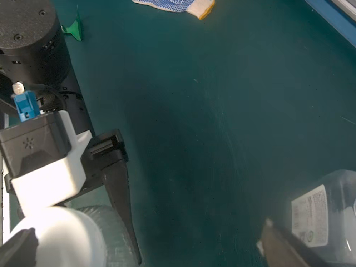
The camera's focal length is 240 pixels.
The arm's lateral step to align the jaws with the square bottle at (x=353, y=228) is 182 mm right.
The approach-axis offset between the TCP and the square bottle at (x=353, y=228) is 90 mm.
